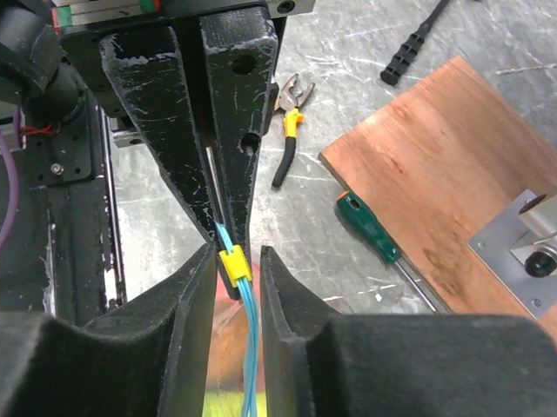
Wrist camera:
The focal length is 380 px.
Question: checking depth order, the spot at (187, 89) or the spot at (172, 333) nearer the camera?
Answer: the spot at (172, 333)

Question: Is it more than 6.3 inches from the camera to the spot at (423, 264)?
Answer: yes

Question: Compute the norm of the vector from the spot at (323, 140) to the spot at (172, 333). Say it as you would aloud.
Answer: fifteen inches

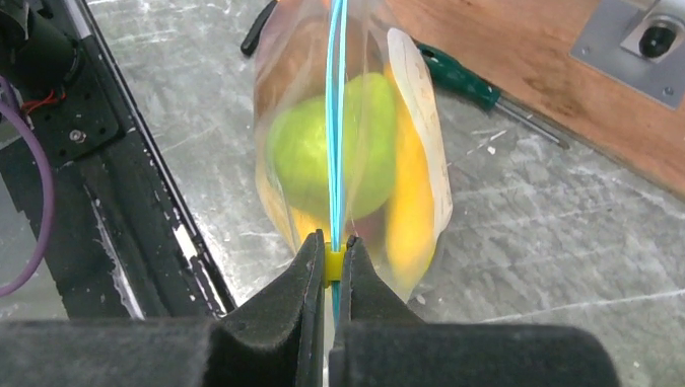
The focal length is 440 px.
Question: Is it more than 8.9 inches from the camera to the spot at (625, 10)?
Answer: yes

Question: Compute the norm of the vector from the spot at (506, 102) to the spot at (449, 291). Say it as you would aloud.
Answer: seven inches

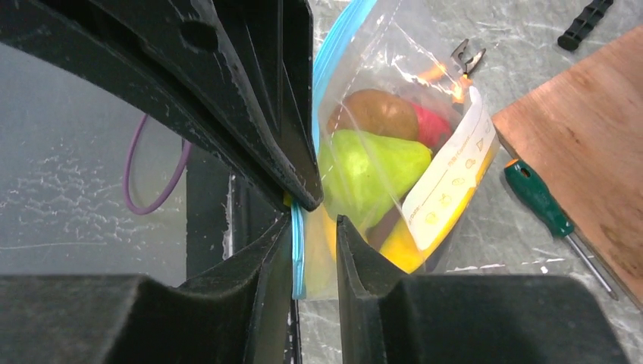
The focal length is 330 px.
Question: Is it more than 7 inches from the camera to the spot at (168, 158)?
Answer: yes

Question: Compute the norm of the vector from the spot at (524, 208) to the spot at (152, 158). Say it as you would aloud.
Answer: seventeen inches

